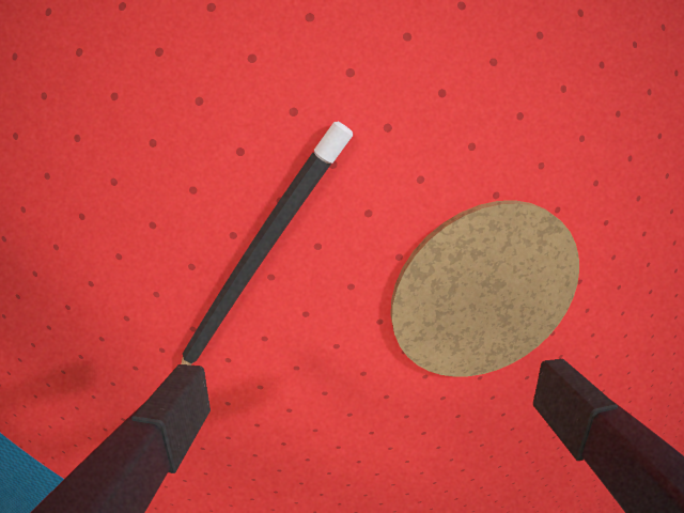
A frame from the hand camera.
The approach depth from the fingertips to the pencil is about forty-five millimetres.
To bring the tool in line with the pencil, nudge it left.
Along its own axes, the gripper should go toward the coaster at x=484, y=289 by fifty-five millimetres right and fourteen millimetres up.
The separation between the fingertips and pixel x=410, y=471 measures one hundred eighty-nine millimetres.
Centering the claw on pixel x=280, y=428 means moving it forty-six millimetres left and seventy-nine millimetres down.
Measured from the fingertips, pixel x=126, y=333 is one hundred thirty-five millimetres away.
The coaster lies ahead of the gripper tips, along the gripper axis, by sixty-six millimetres.
